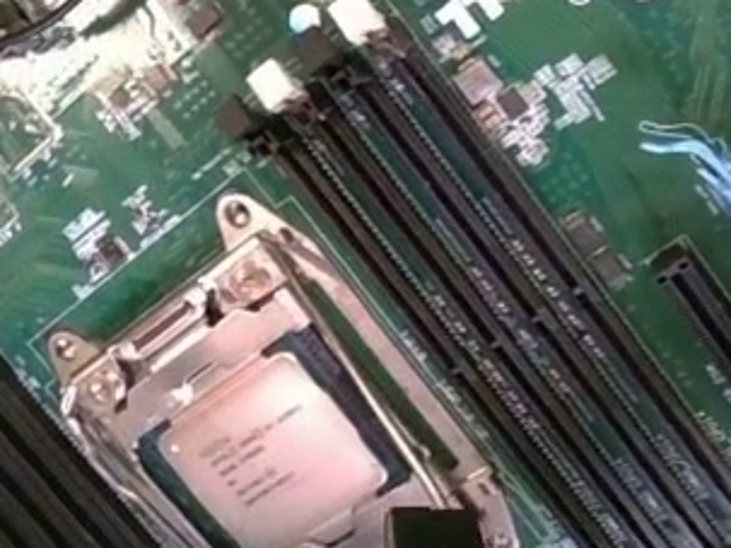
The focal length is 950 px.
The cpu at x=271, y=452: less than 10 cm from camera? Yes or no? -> no
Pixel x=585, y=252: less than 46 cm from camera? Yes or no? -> yes
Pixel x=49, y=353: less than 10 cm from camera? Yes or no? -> no
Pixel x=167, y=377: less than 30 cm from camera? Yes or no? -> yes
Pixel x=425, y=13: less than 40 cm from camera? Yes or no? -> yes
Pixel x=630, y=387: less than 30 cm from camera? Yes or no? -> yes
